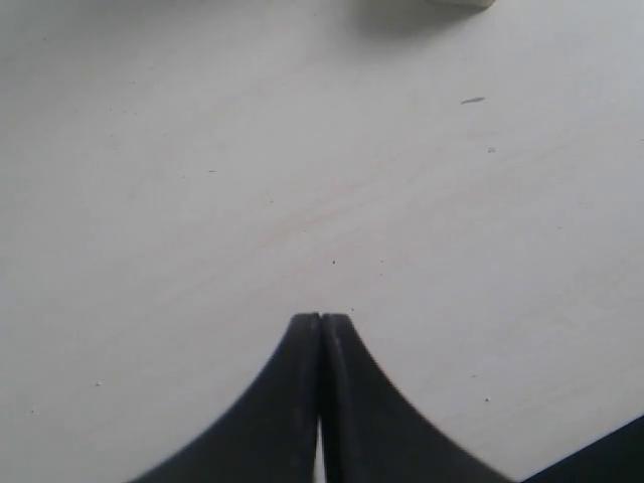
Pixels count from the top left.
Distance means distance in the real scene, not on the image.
Operator: Distance from the spot at pixel (325, 167) to the spot at pixel (556, 447)? Reply in plain English.
Robot: The direct distance between the spot at pixel (556, 447) and the spot at pixel (325, 167) works out to 21.8cm.
Operator: Tell me the distance between the spot at pixel (43, 283) and the spot at pixel (512, 104). Reply in plain English.
Robot: Taking depth into account, the spot at pixel (43, 283) and the spot at pixel (512, 104) are 30.2cm apart.
Operator: What's the distance to the spot at pixel (512, 104) from the camera position? Reply in plain English.
Robot: The range from the camera to the spot at pixel (512, 104) is 30.4cm.
Operator: For this image, determine the depth of the spot at pixel (349, 86). Reply in plain English.
Robot: The depth of the spot at pixel (349, 86) is 30.3cm.
Operator: depth from camera for the spot at pixel (43, 283)
Reply in plain English.
Robot: From the viewpoint of this photo, the spot at pixel (43, 283) is 29.8cm away.
Operator: What's the as-the-crow-flies distance from the spot at pixel (115, 253) to the spot at pixel (354, 301)? Reply in plain English.
Robot: Taking depth into account, the spot at pixel (115, 253) and the spot at pixel (354, 301) are 14.7cm apart.
Operator: What's the z-distance of the spot at pixel (556, 447) from the camera? Reply in plain English.
Robot: The camera is separated from the spot at pixel (556, 447) by 29.9cm.
